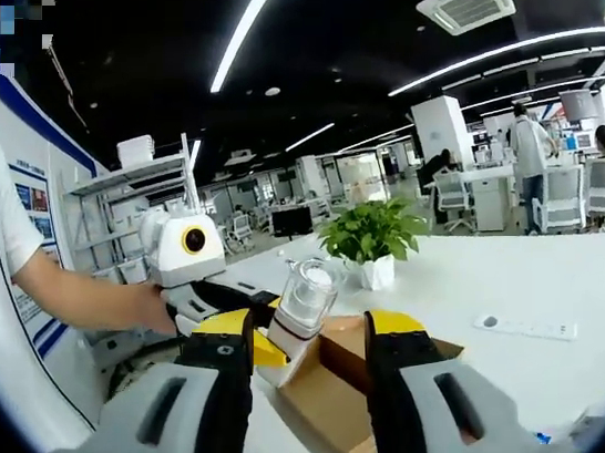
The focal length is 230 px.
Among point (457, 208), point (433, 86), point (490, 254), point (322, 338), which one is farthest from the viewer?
point (433, 86)

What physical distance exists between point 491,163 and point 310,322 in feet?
18.173

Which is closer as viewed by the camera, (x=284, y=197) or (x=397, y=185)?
(x=397, y=185)

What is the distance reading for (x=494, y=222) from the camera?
2.339 metres

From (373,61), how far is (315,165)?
3165 mm

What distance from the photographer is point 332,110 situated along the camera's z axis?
4.148m

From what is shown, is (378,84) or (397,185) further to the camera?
(397,185)

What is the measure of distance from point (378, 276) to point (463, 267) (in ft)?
1.091

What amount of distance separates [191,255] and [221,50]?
2.509 meters

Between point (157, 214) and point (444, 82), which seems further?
point (444, 82)

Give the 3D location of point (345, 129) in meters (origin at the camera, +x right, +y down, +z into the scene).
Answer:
(1.030, -2.354, 5.248)

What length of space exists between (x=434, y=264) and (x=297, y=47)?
8.365ft

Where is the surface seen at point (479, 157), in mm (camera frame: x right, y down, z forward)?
(4063, -1506, 4072)

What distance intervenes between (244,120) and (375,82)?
2408mm

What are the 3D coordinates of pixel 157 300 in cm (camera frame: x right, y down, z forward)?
(-16.0, 8.5, 21.5)

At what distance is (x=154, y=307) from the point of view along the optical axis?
0.215 metres

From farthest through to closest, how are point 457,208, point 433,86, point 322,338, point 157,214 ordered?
point 433,86
point 457,208
point 322,338
point 157,214

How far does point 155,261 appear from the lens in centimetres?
19.5

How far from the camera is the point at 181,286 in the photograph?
0.668 feet

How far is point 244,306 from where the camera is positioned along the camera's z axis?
0.207m

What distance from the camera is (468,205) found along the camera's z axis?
258.2cm

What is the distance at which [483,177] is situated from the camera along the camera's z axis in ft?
7.591

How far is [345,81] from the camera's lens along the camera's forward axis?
3160mm
